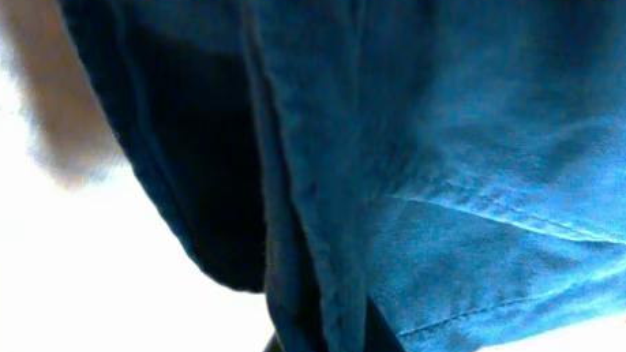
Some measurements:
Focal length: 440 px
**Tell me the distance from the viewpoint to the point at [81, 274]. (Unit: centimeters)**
9.7 cm

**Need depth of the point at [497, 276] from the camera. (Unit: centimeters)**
14.0 cm

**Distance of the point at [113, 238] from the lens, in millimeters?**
94 mm

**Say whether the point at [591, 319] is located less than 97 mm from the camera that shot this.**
no

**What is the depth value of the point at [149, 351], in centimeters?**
11.5 cm

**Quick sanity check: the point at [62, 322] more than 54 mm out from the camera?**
yes

